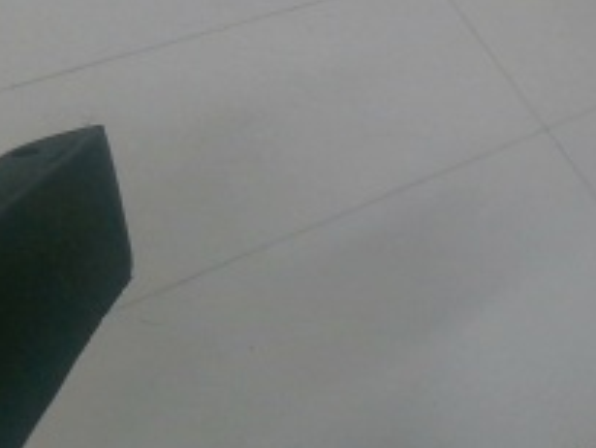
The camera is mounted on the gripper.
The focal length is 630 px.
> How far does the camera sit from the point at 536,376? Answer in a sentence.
It's roughly 196 mm from the lens.
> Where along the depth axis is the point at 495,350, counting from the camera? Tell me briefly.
Somewhere near 199 mm.
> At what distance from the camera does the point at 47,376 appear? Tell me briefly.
77 mm from the camera.
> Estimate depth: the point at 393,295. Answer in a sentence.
It's 207 mm away.
